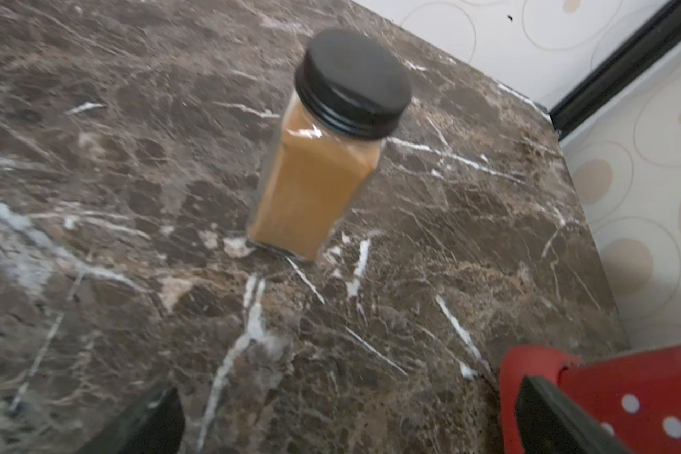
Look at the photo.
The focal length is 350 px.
Can u tell how long the jar is
In inches, please. Round it.
I'd put the jar at 4in.

please estimate depth for the jar
In inches, please. Round it.
5in or so.

would the jar be more than 0.8in across
Return a boolean.
True

